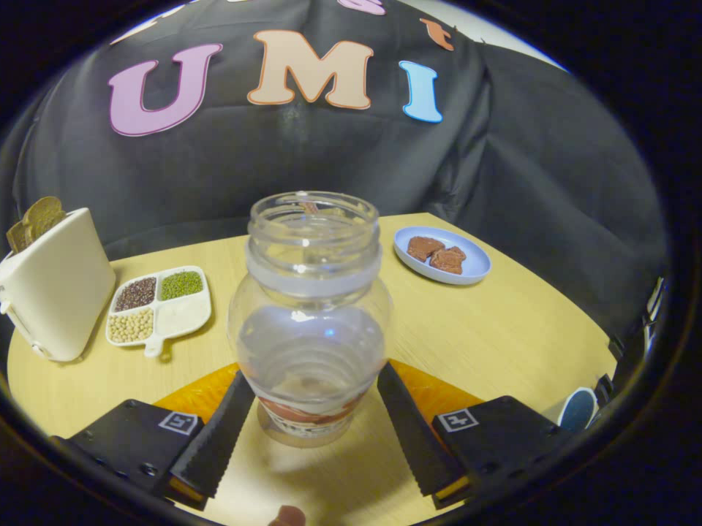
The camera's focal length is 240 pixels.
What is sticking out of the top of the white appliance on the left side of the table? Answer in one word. Bread
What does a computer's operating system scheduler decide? It decides which process or thread runs on the processor and when.
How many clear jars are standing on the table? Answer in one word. One
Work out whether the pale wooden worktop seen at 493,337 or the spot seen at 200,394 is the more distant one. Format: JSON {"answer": "pale wooden worktop"}
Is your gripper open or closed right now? Your gripper is open.
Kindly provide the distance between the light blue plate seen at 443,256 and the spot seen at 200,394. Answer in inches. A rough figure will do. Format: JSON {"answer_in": 17}
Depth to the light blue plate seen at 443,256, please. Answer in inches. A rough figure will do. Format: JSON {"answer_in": 17}
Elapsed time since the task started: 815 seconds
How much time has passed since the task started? 815 seconds have passed since the task started.
